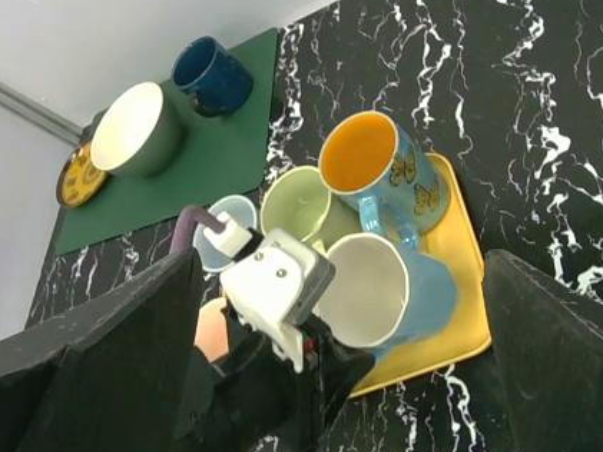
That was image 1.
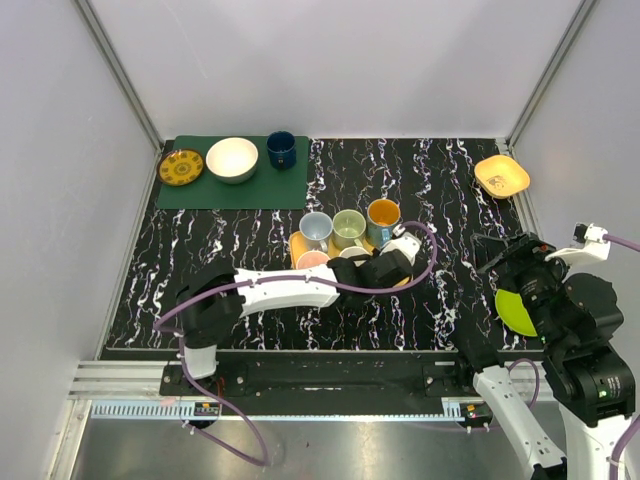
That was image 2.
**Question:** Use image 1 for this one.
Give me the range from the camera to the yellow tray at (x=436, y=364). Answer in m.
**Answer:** 0.496 metres

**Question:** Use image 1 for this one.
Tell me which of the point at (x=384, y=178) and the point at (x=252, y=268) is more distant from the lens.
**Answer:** the point at (x=384, y=178)

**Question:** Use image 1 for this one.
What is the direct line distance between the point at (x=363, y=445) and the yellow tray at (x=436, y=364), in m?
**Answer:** 0.100 metres

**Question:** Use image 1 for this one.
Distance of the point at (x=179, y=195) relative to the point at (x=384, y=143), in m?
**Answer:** 0.400 metres

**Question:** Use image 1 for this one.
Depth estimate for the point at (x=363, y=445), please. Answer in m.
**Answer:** 0.513 metres

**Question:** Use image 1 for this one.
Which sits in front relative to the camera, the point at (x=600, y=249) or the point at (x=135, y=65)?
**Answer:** the point at (x=600, y=249)

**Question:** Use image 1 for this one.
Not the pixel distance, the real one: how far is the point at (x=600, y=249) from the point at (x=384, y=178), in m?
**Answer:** 0.191 metres

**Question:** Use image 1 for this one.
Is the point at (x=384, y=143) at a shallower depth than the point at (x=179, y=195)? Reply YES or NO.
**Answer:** YES

